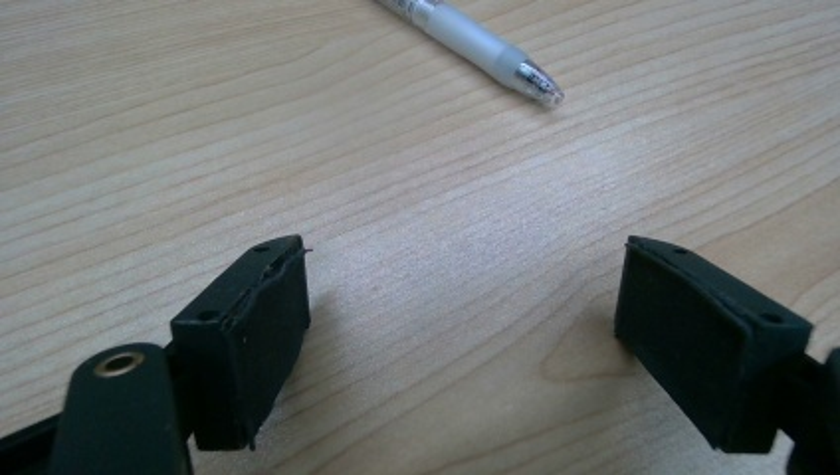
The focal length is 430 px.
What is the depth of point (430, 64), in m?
0.149
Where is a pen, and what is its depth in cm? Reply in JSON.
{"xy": [518, 68], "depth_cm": 13.4}
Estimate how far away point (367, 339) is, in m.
0.103
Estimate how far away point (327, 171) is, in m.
0.127
